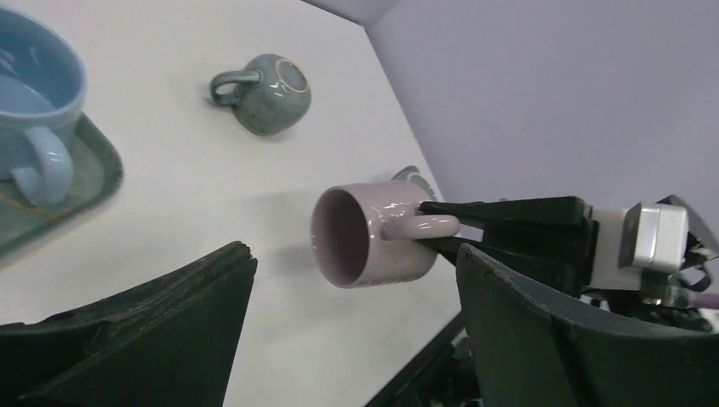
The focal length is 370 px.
If a scanner swept across the photo starting from its left edge, which would it reach first, the grey mug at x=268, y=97 or the handle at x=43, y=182?
a) the grey mug b) the handle
b) the handle
Suppose the image is mirrored across its horizontal midline. Is the handle then left or right of centre?
a) right b) left
b) left
Suppose a cable pulls the handle and the grey mug toward the lens at the same speed. Does the grey mug arrive first?
a) yes b) no
b) no
